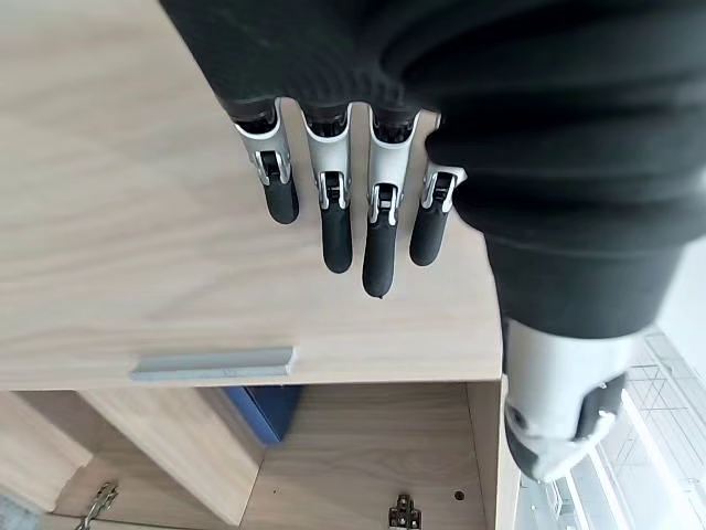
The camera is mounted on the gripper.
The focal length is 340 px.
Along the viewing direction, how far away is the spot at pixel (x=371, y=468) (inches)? 22.1 in
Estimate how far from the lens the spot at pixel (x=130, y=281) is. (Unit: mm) 223 mm
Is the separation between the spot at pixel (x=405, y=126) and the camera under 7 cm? no
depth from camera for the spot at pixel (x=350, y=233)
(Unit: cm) 17.1 cm
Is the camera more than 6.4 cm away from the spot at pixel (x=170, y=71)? yes
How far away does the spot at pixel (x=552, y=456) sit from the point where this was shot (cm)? 9.0 cm
